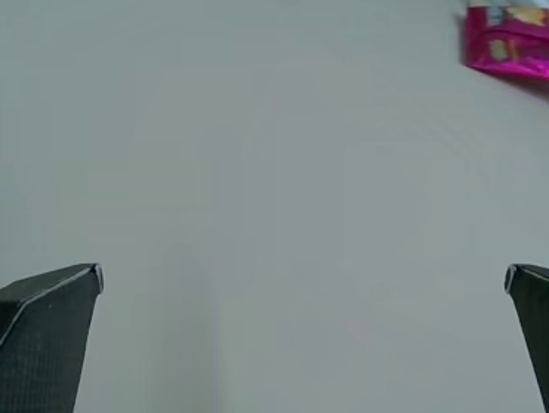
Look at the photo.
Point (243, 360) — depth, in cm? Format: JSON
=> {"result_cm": 18.8}
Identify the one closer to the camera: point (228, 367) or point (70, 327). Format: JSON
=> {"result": "point (70, 327)"}
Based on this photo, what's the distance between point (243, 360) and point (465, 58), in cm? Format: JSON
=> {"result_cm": 41.2}
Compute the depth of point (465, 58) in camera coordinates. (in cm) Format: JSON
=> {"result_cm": 51.4}
